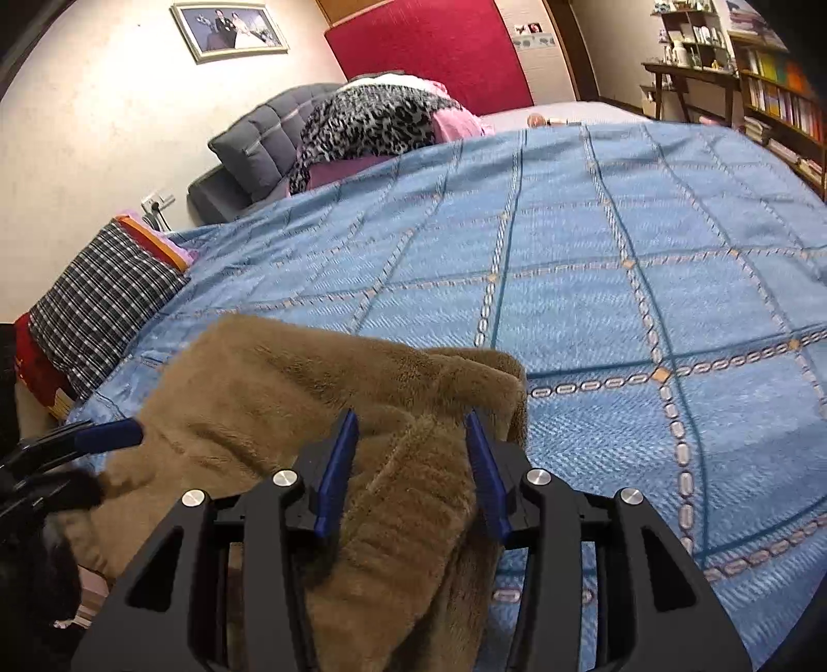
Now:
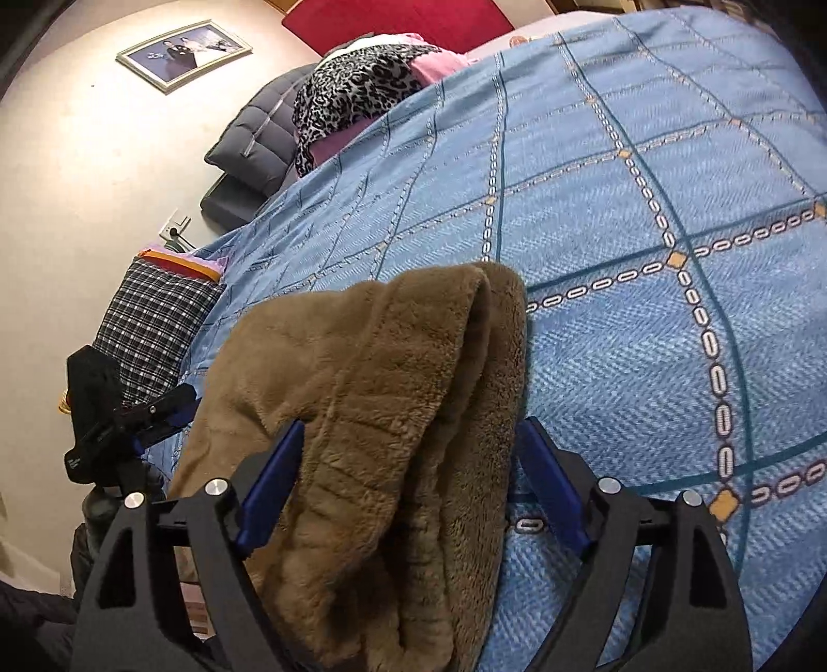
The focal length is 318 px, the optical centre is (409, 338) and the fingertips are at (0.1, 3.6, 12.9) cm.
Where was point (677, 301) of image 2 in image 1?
[657, 413]
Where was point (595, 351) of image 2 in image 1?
[582, 448]
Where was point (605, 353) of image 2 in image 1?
[591, 452]
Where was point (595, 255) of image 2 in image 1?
[588, 357]
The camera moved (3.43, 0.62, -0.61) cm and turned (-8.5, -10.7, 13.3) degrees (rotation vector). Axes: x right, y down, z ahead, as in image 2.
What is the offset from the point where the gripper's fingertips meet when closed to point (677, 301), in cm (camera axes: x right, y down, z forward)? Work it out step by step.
Match in image 1: (657, 413)
Lens distortion: too large to triangulate
Depth by eye ≈ 11.4 cm
Right of the camera ≈ 13.1 cm
Down from the camera ≈ -1.8 cm
From the fingertips = (right, down, depth) - fingertips = (13.1, -1.8, 11.4) - (0.1, 3.6, 12.9) = (13.0, -5.4, -1.5) cm
Is that point where the fingertips would close? no
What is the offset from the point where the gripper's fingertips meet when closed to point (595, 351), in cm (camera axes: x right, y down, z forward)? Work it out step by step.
Match in image 1: (582, 448)
Lens distortion: too large to triangulate
Depth by eye ≈ 13.6 cm
Right of the camera ≈ 9.0 cm
Down from the camera ≈ 0.6 cm
From the fingertips = (right, down, depth) - fingertips = (9.0, 0.6, 13.6) - (0.1, 3.6, 12.9) = (8.9, -3.0, 0.7) cm
Is that point where the fingertips would close? no
